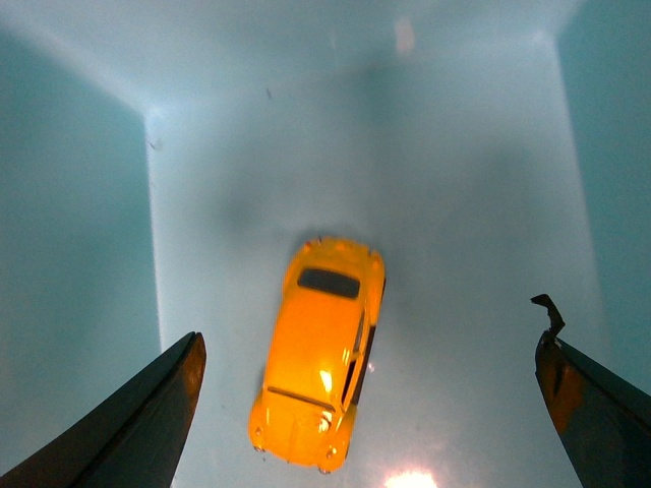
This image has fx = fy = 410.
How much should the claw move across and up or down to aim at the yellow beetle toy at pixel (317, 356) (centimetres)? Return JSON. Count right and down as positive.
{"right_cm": -1.2, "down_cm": 4.5}
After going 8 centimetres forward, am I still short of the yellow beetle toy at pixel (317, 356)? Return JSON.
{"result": false}
